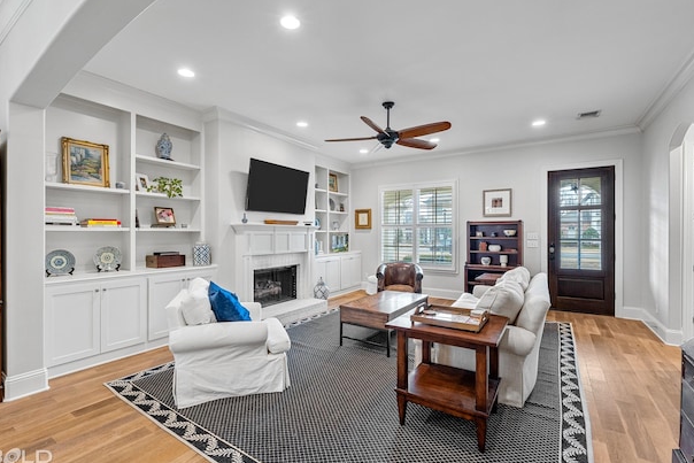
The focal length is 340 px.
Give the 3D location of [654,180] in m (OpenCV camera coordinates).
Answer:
(3.98, -0.65, 4.50)

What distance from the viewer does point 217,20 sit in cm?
247

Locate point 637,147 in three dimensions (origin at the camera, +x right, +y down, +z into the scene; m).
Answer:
(4.24, -1.23, 5.08)

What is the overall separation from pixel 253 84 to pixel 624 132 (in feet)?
17.4

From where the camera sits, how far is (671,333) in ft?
12.9

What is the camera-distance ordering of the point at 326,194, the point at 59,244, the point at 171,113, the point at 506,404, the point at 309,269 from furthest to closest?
the point at 326,194 > the point at 309,269 > the point at 171,113 > the point at 59,244 > the point at 506,404

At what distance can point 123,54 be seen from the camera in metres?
2.93

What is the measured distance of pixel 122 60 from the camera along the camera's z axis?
303cm

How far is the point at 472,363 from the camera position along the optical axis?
8.80ft

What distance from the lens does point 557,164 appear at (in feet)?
18.4

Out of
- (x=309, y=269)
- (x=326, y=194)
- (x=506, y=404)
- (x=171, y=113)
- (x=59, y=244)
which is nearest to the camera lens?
(x=506, y=404)

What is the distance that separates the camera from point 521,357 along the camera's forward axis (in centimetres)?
247

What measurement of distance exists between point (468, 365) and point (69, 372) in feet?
11.5

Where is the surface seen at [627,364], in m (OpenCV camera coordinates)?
(2.71, 1.29, 3.35)

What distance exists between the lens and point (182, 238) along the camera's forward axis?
14.7 ft

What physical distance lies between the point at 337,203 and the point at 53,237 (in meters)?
5.11

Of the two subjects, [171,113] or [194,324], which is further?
[171,113]

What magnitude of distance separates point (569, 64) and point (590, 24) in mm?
656

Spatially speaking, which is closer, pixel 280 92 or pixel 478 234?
pixel 280 92

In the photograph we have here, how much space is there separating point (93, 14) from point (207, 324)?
80.0 inches

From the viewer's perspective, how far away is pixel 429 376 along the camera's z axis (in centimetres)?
241

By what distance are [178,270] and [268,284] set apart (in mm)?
1544

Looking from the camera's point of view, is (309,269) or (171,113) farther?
(309,269)
